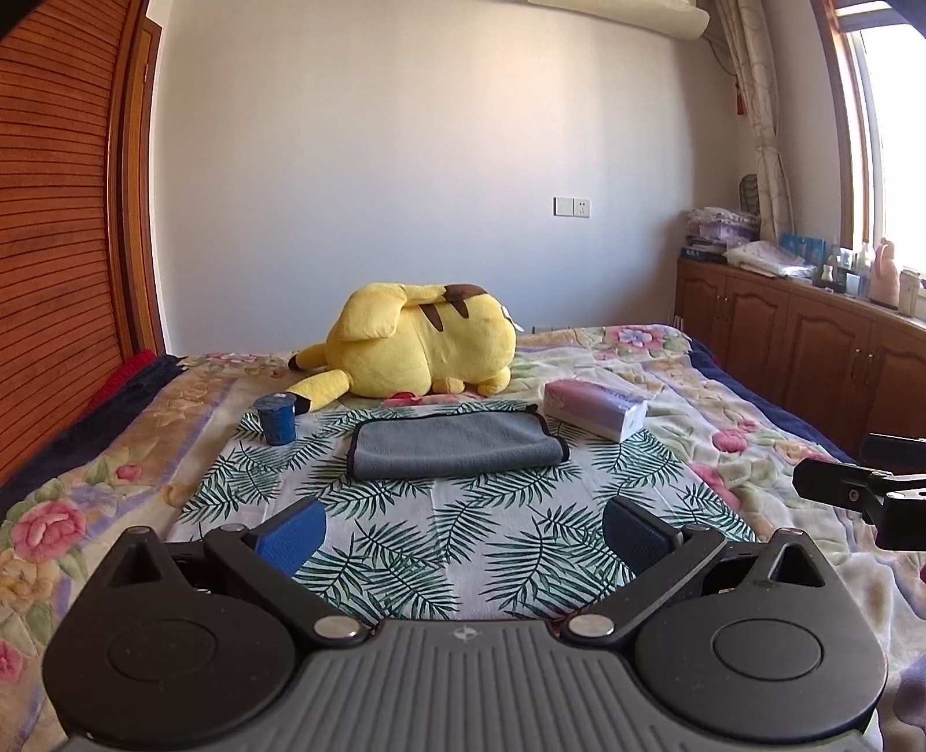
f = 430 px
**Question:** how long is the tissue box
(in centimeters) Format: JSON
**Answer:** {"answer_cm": 17.1}

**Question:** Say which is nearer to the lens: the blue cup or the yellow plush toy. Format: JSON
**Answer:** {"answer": "blue cup"}

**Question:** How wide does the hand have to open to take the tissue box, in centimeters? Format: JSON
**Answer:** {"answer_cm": 7.7}

